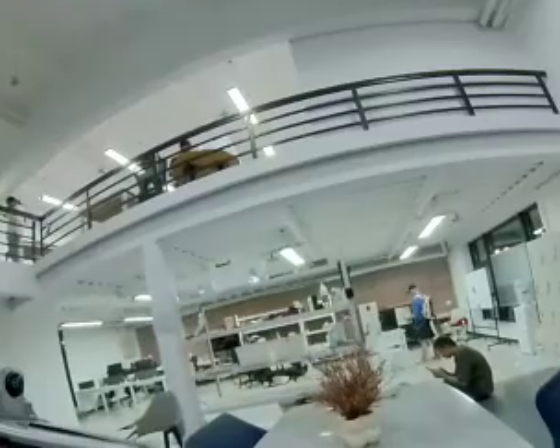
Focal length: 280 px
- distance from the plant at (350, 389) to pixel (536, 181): 4.70 meters
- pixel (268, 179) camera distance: 3.02 meters
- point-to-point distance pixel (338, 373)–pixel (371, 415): 0.13 meters
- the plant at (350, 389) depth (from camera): 0.53 meters
